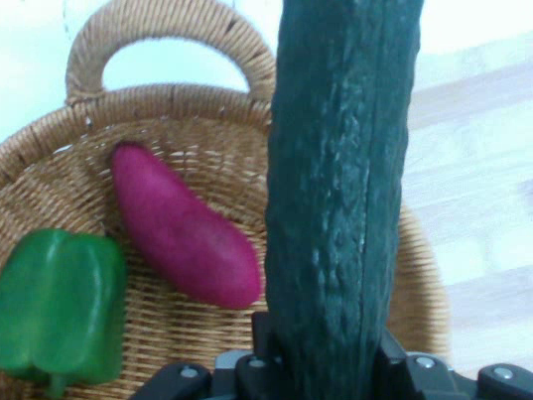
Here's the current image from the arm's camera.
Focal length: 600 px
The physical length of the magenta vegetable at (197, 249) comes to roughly 105 mm.
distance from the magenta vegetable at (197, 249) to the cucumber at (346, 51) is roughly 191 mm
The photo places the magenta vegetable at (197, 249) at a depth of 313 mm.
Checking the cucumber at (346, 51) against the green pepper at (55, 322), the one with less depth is the cucumber.
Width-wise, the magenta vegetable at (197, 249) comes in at 44 mm.
